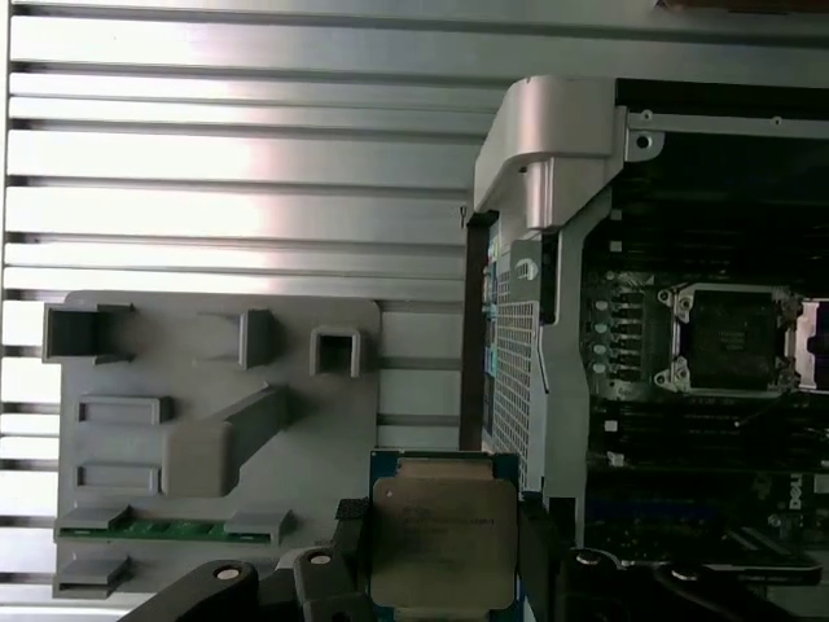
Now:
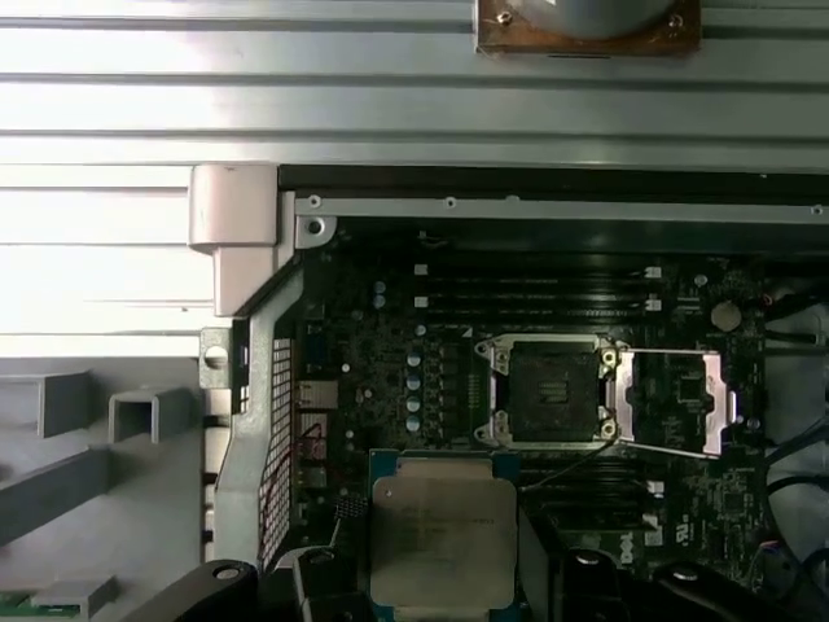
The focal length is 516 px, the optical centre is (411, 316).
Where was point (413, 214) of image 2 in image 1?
[741, 132]
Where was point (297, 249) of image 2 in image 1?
[626, 162]
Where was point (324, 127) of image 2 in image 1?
[504, 75]
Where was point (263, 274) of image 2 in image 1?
[594, 185]
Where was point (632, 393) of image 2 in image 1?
[814, 342]
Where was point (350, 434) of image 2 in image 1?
hidden
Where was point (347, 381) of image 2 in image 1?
hidden
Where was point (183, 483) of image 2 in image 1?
[357, 423]
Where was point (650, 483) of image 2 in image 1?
[827, 431]
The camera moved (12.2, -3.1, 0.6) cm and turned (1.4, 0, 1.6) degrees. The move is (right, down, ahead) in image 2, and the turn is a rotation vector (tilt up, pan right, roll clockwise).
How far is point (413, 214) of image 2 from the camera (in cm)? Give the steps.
In image 1: (741, 132)
Lens distortion: small
Corrected for the turn = (741, 132) rotated by (-1.4, 0, -1.6) degrees = (733, 137)
Parallax in x = 733 - 413 = 320 px
Pixels from centre = 733 - 411 = 322 px
Depth = (focal length * move right - pixels from centre * move ahead) / parallax = (516 * 12.2 - 322 * 0.6) / 320 = (6295.2 - 193.2) / 320 = 6102 / 320 = 19.1 cm
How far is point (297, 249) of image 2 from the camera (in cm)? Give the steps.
In image 1: (626, 162)
Lens distortion: small
Corrected for the turn = (626, 162) rotated by (-1.4, 0, -1.6) degrees = (620, 170)
Parallax in x = 620 - 297 = 323 px
Pixels from centre = 620 - 411 = 209 px
Depth = (focal length * move right - pixels from centre * move ahead) / parallax = (516 * 12.2 - 209 * 0.6) / 323 = (6295.2 - 125.4) / 323 = 6169.8 / 323 = 19.1 cm
